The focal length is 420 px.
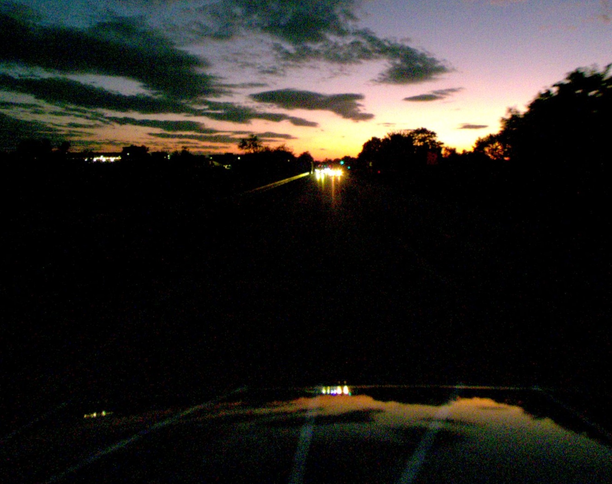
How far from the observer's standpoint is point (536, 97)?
36551 millimetres

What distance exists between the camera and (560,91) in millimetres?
32821

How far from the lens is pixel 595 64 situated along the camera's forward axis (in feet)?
103

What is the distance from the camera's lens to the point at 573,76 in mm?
30874

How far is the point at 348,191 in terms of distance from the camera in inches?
1078

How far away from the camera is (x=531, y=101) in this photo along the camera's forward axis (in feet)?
127

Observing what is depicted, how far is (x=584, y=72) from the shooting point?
31103 millimetres

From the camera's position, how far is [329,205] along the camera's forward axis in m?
18.0

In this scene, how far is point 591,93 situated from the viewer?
3193cm

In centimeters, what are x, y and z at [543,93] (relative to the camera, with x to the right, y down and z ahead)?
(2275, -1367, 3603)
